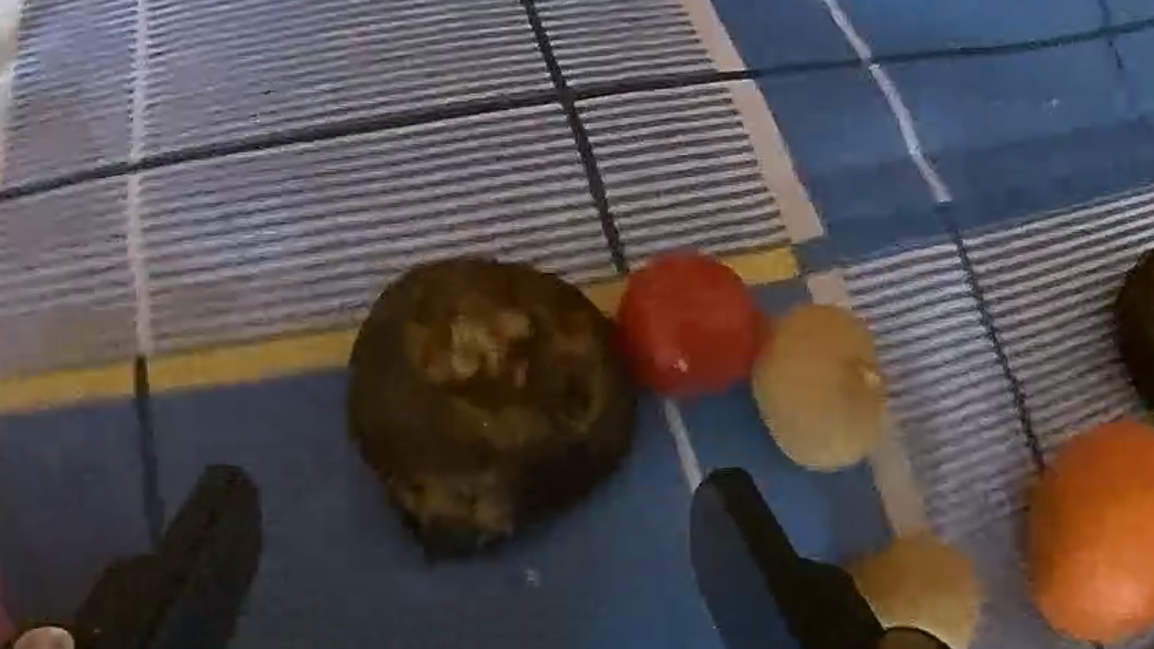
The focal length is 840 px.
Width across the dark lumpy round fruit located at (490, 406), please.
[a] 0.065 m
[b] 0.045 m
b
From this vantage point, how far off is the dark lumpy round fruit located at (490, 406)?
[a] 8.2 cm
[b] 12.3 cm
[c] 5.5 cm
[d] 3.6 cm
b
